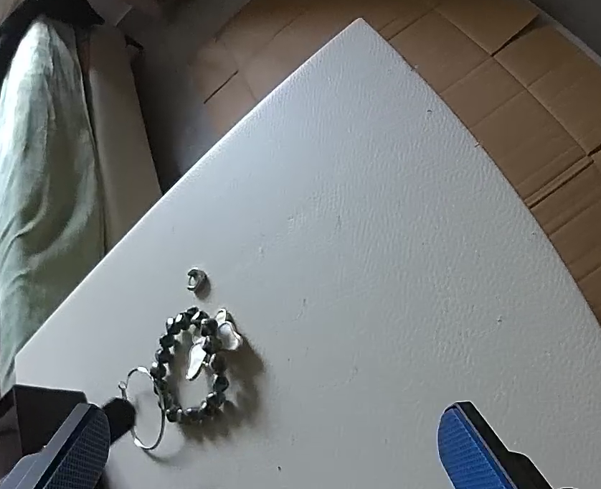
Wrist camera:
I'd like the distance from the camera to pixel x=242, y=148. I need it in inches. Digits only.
10.0
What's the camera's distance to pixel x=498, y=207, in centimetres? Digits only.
15.9
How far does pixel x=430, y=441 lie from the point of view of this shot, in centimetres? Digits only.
14.9
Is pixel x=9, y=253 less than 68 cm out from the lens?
Yes
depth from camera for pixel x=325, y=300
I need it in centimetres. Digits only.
19.4
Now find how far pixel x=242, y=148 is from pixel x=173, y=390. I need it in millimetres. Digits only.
145
